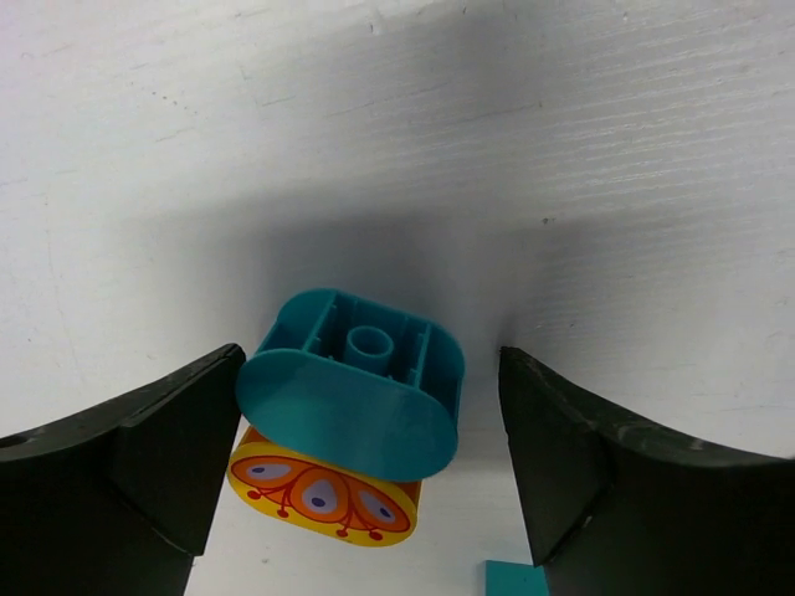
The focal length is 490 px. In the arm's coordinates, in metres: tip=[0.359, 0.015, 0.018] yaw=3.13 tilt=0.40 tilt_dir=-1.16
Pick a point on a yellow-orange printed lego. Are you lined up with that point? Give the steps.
Yellow-orange printed lego: at (323, 497)
Spot straight below the gripper: (370, 357)
Gap right in the image ≈ -0.011 m
Gap up in the image ≈ -0.039 m
Image right, in the arm's axes = (cos(yaw), sin(yaw)) = (cos(3.13), sin(3.13)) = (-1.000, 0.012)
Image up, in the arm's axes = (-sin(yaw), cos(yaw)) = (-0.012, -1.000)
Move = gap right * image right + gap up * image up = -0.011 * (-1.000, 0.012) + (-0.039) * (-0.012, -1.000) = (0.011, 0.039) m
Target = tip + move = (0.359, 0.015) + (0.011, 0.039) = (0.370, 0.054) m
Length of the move = sqrt(0.011^2 + 0.039^2) = 0.041 m
Lined up (within 0.02 m)? 0.041 >= 0.02, so no
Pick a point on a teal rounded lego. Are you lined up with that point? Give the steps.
Teal rounded lego: at (354, 385)
Spot straight below the gripper: (370, 357)
Gap right in the image ≈ 0.001 m
Gap up in the image ≈ 0.008 m (as if seen from straight overhead; perspective puts the point's pixel below the landing spot)
Image right, in the arm's axes = (cos(yaw), sin(yaw)) = (cos(3.13), sin(3.13)) = (-1.000, 0.012)
Image up, in the arm's axes = (-sin(yaw), cos(yaw)) = (-0.012, -1.000)
Move = gap right * image right + gap up * image up = 0.001 * (-1.000, 0.012) + 0.008 * (-0.012, -1.000) = (-0.001, -0.008) m
Target = tip + move = (0.359, 0.015) + (-0.001, -0.008) = (0.358, 0.007) m
Length of the move = sqrt((-0.001)^2 + (-0.008)^2) = 0.008 m
Lined up (within 0.02 m)? 0.008 < 0.02, so yes
